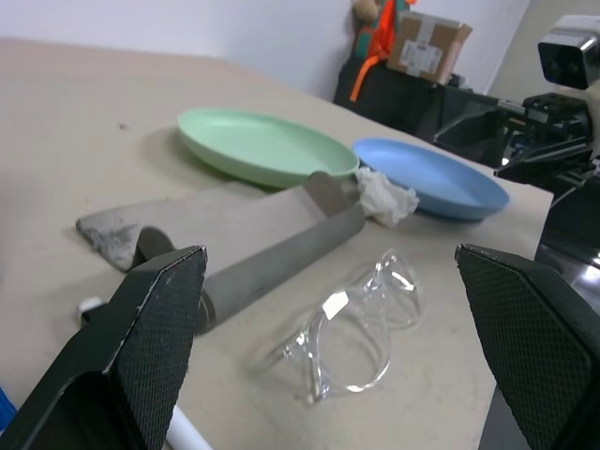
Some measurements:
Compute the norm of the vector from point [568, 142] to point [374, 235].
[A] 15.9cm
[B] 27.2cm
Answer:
[A] 15.9cm
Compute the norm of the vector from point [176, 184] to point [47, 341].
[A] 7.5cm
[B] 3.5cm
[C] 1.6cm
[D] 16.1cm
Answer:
[D] 16.1cm
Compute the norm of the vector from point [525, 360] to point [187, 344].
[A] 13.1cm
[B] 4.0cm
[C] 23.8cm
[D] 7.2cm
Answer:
[D] 7.2cm
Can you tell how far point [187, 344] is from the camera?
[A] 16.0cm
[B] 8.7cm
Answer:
[B] 8.7cm
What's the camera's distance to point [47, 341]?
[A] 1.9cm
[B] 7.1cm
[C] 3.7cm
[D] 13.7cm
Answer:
[D] 13.7cm
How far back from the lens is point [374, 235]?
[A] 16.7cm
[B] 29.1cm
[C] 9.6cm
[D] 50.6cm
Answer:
[B] 29.1cm
